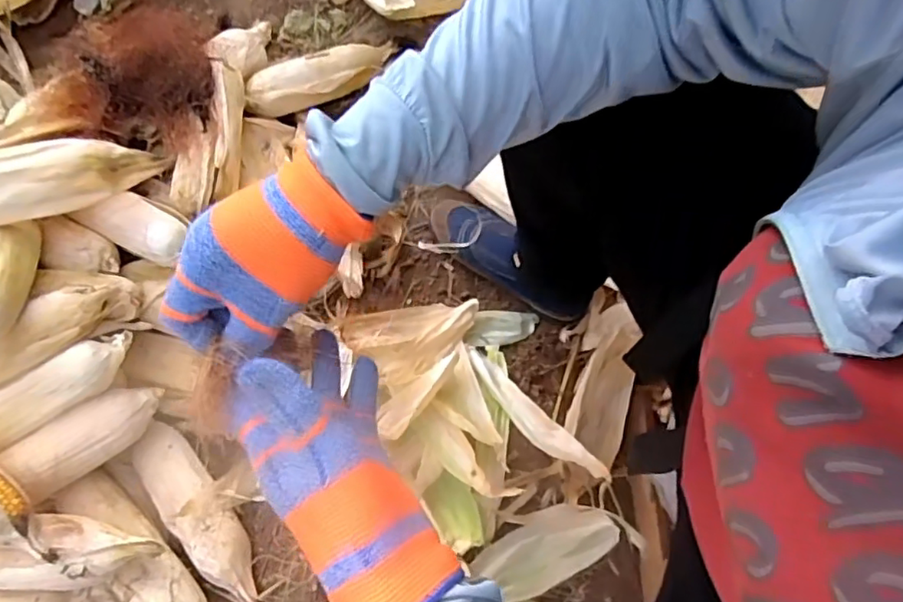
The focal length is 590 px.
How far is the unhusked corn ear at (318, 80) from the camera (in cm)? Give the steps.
Endpoints: (245, 97), (389, 56)
Real span ≈ 21.0 cm
Span in the image = √((389 − 245)² + (97 − 56)²) = 150 px
Distance = focal length × real span ÷ span in the image = 590 × 21.0 ÷ 150 = 82.6 cm
